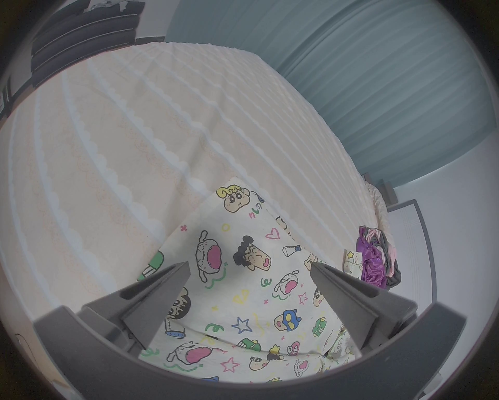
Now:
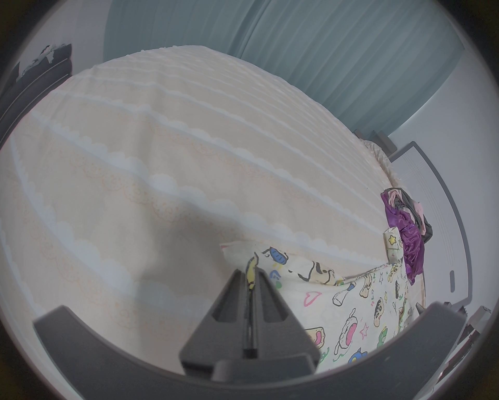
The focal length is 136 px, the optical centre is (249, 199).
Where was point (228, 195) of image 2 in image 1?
[245, 165]
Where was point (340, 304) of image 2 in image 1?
[287, 255]
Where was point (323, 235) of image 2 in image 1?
[289, 211]
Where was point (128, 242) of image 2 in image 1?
[195, 162]
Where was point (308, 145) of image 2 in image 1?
[304, 163]
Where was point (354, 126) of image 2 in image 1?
[365, 169]
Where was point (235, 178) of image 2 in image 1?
[250, 160]
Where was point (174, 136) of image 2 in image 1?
[226, 127]
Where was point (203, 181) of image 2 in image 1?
[235, 154]
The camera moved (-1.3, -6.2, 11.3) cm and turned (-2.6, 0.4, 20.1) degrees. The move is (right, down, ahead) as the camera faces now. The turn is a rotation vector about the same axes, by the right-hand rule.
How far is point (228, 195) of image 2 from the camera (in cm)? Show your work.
In image 1: (245, 165)
Lens distortion: small
With the camera's turn undone = (245, 165) rotated by (2.6, -0.4, -20.1) degrees = (231, 162)
Shift in y = 162 − 195 = -33 px
Pixels from centre = 162 − 199 = -37 px
Depth = (focal length × move down − pixels from centre × move ahead) ÷ shift = (136 × (-6.2) − (-37) × 11.3) ÷ (-33) = (-843.2 − (-418.1)) ÷ (-33) = -425.1 ÷ (-33) = 12.9 cm
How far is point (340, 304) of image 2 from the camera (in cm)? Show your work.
In image 1: (287, 255)
Lens distortion: too large to triangulate
Estimated depth ≈ 10.8 cm
